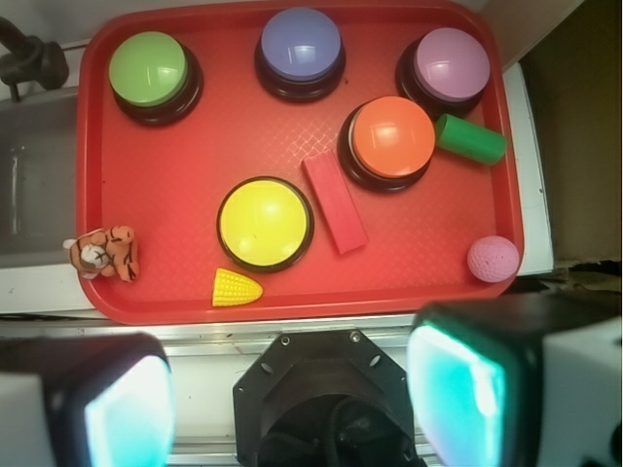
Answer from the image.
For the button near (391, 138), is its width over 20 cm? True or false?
False
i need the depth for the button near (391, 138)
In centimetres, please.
The camera is 26 cm from the button near (391, 138).
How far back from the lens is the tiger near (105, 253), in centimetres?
Looks like 26 cm.
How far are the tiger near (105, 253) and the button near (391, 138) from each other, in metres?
They're about 0.26 m apart.
